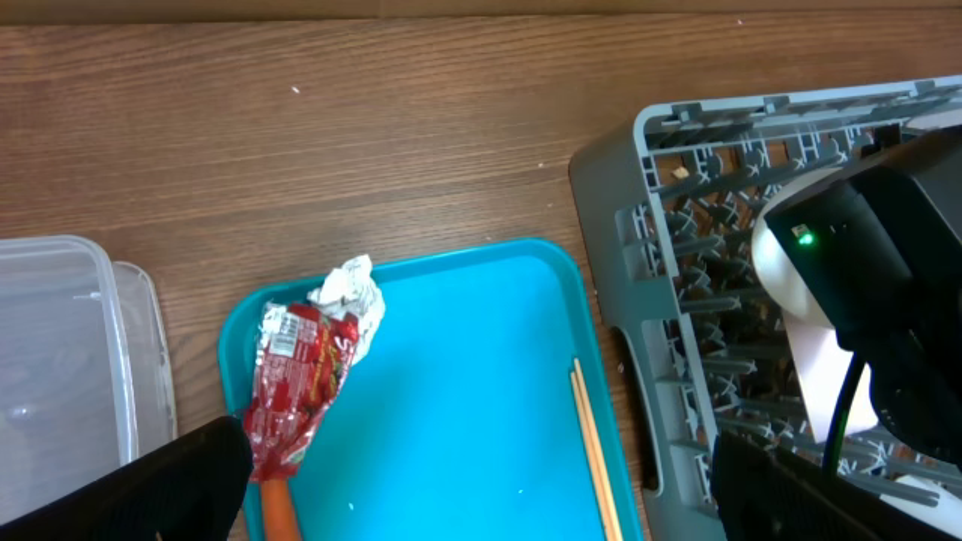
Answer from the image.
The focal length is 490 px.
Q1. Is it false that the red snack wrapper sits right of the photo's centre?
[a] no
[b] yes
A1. b

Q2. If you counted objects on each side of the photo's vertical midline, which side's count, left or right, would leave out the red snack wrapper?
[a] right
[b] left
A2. a

